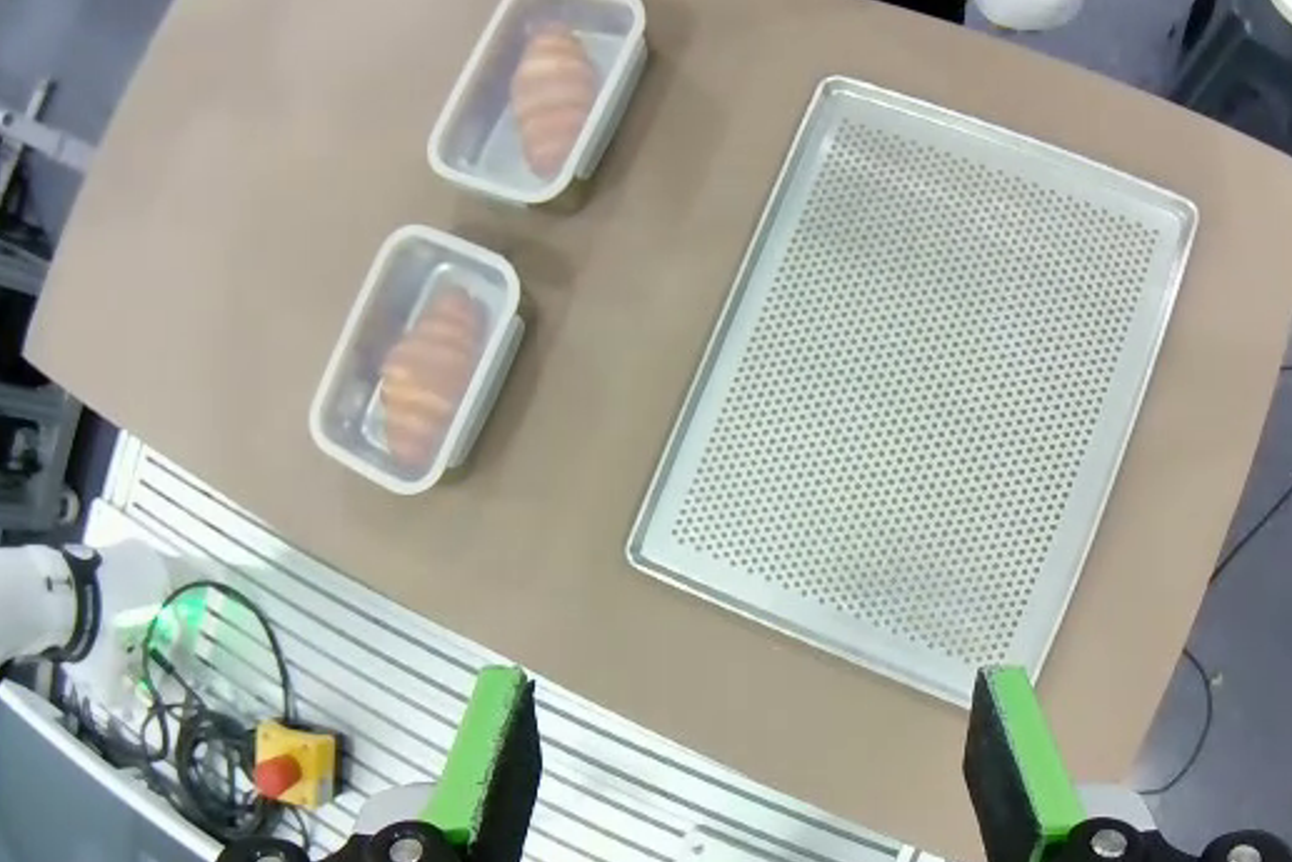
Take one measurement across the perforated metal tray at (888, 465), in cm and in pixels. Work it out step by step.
Actual size ≈ 30.8 cm
Edges: (722, 311), (1115, 468)
Size in the image = √((1115 - 722)² + (468 - 311)²) = 423 px
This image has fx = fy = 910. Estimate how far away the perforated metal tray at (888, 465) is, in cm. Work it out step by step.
Depth = focal length · actual size / size in the image = 910 · 30.8 / 423 = 66.3 cm
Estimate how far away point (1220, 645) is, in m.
1.380
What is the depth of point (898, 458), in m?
0.639
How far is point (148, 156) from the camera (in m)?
0.804
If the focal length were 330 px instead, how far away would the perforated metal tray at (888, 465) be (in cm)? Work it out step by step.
Depth = focal length · actual size / size in the image = 330 · 30.8 / 423 = 24.0 cm
